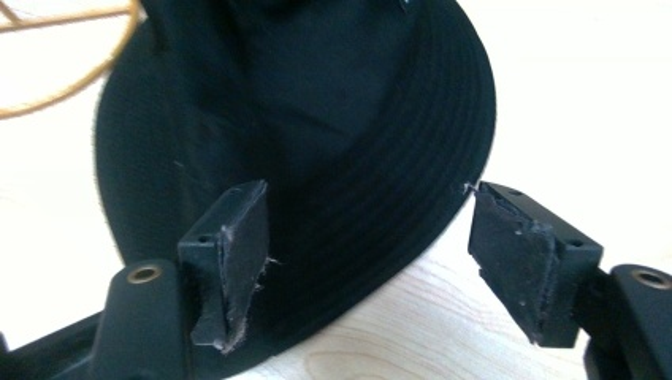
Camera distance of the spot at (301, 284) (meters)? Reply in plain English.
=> The distance from the camera to the spot at (301, 284) is 0.173 meters.
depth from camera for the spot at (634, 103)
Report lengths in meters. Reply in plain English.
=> Measured from the camera, the spot at (634, 103) is 0.232 meters away.
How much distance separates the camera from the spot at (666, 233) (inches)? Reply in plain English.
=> Along the camera's viewing axis, the spot at (666, 233) is 7.7 inches out.
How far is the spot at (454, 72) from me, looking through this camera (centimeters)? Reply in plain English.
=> The distance from the camera to the spot at (454, 72) is 22.4 centimeters.
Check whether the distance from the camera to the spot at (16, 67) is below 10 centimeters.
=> no
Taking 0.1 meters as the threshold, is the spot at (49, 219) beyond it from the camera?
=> yes
